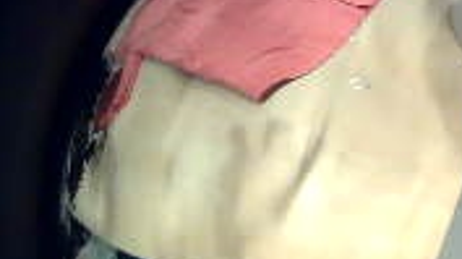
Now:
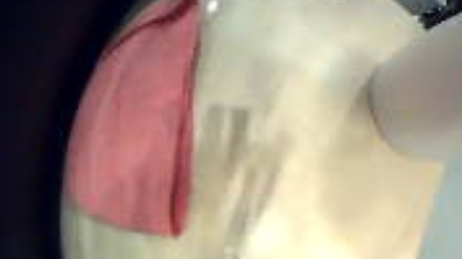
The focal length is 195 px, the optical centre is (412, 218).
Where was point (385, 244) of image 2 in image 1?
[460, 112]
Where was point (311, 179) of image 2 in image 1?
[419, 54]
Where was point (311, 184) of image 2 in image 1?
[419, 57]
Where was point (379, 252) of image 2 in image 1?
[456, 116]
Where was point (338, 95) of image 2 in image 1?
[432, 14]
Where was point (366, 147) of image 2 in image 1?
[449, 46]
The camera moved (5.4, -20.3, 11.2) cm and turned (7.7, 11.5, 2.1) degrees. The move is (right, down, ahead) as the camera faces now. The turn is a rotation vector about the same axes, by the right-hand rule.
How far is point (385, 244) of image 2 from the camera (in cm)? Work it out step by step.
In image 1: (460, 112)
Lens distortion: too large to triangulate
Estimated depth ≈ 28.4 cm
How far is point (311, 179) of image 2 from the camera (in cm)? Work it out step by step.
In image 1: (419, 54)
Lens distortion: too large to triangulate
Estimated depth ≈ 19.9 cm
